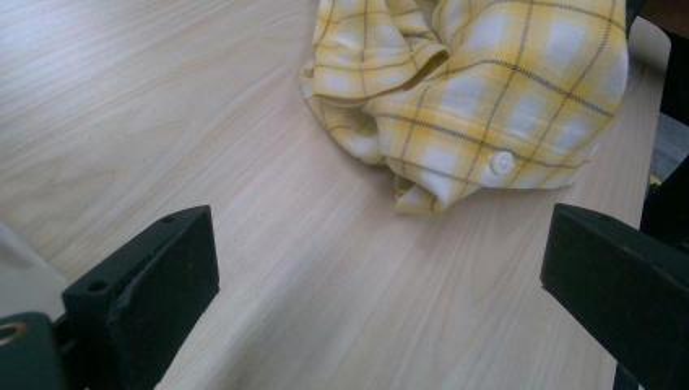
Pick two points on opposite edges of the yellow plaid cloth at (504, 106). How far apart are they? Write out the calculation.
Actual size ≈ 14.3 cm
Opposite edges: (309, 106), (616, 106)
Size in the image = 616 - 309 = 307 px
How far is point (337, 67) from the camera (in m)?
0.194
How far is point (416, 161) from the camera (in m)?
0.142
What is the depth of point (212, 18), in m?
0.220
